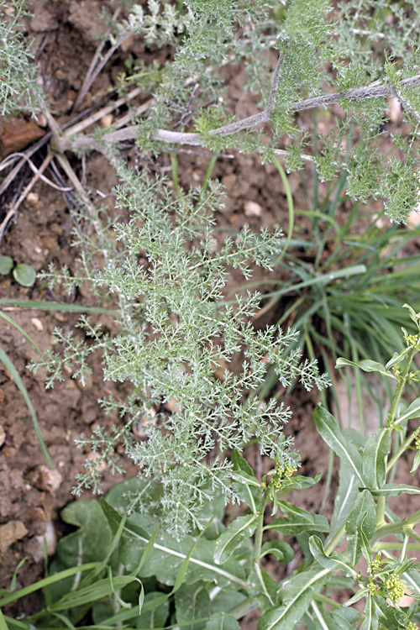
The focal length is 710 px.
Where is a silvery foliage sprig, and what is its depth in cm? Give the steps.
Position in the image: (179, 347)
Edge pixels: (151, 181), (199, 523)
Size in pixels = sqrt((199 - 151)^2 + (523 - 181)^2) = 345 px
Actual size: about 19.5 cm
Distance = focal length * actual size / size in pixels = 710 * 19.5 / 345 = 40.1 cm
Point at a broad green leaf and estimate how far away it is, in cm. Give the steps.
Position in the image: (171, 553)
Edge pixels: (102, 508), (245, 584)
Size in pixels = sqrt((245 - 102)^2 + (584 - 508)^2) = 162 px
Actual size: about 10.3 cm
Distance = focal length * actual size / size in pixels = 710 * 10.3 / 162 = 45.1 cm
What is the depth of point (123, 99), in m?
0.54
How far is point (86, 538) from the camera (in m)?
0.50
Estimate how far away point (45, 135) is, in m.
0.52
